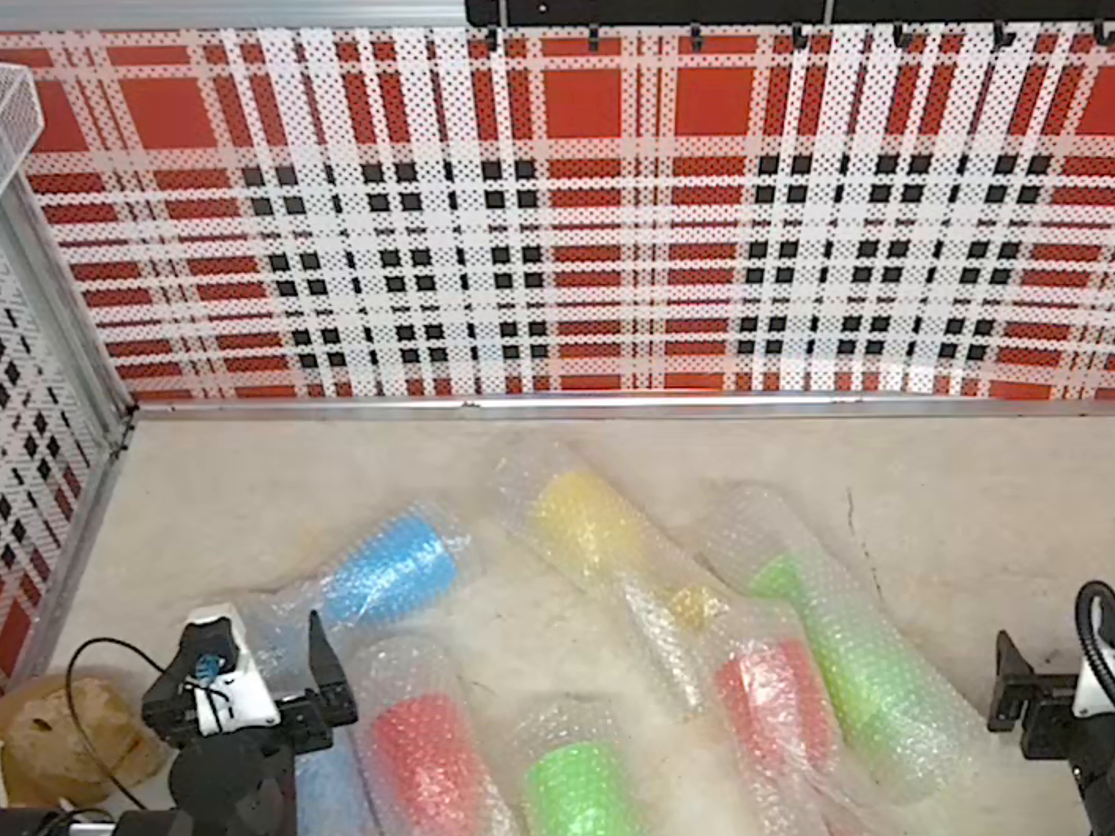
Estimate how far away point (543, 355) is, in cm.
126.8
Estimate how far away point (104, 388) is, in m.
1.222
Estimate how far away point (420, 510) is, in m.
1.039
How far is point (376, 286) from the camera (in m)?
1.175
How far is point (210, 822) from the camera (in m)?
0.682
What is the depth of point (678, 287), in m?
1.189
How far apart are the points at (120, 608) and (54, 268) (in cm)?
33.4
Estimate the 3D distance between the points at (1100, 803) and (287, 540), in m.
0.753
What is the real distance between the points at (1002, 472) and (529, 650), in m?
0.532
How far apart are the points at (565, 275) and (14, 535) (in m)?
0.587
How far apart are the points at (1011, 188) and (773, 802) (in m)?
0.620
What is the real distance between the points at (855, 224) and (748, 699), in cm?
50.1
